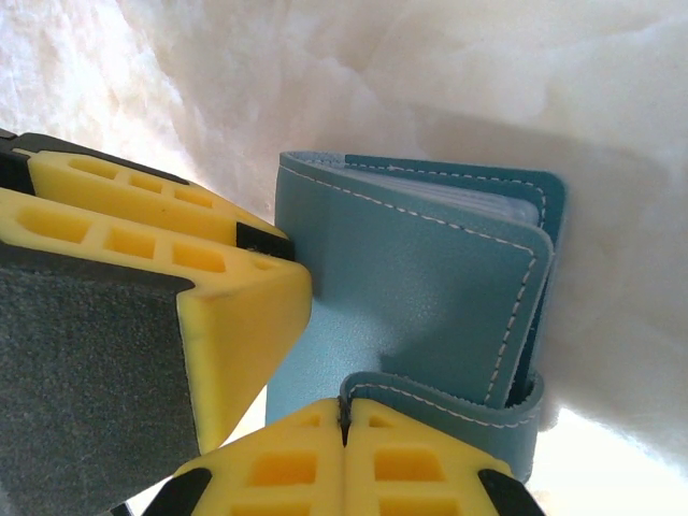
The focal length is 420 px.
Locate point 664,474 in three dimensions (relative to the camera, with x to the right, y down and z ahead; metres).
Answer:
(0.065, 0.043, 0.085)

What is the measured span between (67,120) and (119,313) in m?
0.23

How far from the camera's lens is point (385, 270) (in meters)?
0.09

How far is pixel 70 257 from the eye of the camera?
62 millimetres

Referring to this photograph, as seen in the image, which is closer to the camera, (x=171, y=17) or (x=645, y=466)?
(x=645, y=466)

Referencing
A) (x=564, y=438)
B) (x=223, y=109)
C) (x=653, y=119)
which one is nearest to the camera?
(x=653, y=119)

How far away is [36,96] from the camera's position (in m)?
0.26

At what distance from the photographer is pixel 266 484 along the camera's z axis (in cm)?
7.0

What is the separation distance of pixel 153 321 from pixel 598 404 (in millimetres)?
90

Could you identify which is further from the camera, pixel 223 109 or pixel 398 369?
pixel 223 109

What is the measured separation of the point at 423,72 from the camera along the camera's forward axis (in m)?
0.10

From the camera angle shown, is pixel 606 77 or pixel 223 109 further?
pixel 223 109

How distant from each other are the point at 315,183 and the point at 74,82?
0.20 metres

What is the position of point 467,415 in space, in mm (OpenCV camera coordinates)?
(24, 30, 82)

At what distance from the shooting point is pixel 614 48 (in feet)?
0.25

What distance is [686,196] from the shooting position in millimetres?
74

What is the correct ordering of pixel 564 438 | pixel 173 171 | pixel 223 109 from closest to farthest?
pixel 564 438 → pixel 223 109 → pixel 173 171

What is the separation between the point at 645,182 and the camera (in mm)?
77

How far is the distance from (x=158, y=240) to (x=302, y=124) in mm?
65

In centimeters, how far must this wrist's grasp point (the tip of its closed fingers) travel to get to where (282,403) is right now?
3.9

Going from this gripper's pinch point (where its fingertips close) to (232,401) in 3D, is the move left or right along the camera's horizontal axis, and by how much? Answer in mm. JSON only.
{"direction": "left", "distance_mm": 22}

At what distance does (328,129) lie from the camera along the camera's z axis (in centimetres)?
12.1

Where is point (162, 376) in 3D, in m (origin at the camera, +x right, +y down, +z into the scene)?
(-0.030, 0.019, 0.069)

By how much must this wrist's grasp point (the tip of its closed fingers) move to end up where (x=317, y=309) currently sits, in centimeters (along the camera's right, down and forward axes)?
(-0.7, -2.4, 1.3)

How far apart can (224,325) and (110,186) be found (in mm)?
48

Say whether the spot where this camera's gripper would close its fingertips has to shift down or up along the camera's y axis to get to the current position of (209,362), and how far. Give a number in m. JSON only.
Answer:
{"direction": "up", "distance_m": 0.018}
